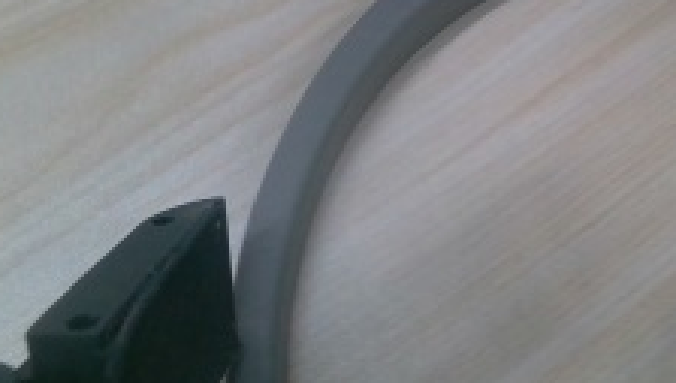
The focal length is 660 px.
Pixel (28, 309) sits 4.8 inches from the camera.
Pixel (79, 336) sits 2.6 inches from the camera.
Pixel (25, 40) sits 5.6 inches from the camera.
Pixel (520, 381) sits 4.7 inches from the camera.
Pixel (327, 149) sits 5.2 inches from the camera.
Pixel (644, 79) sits 5.5 inches from the camera.
